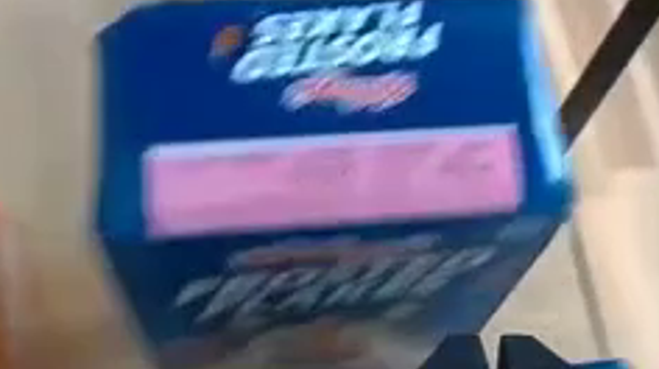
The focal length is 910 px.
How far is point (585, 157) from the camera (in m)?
0.341
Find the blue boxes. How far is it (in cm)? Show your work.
Location: (330, 191)
Endpoints: (98, 204), (572, 182)
Apparent size = sqrt((572 - 98)^2 + (204 - 182)^2) = 475 px
True size ≈ 7.1 cm
Depth = focal length * true size / apparent size = 910 * 7.1 / 475 = 13.6 cm
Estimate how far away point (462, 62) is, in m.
0.146
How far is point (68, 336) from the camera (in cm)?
24.0
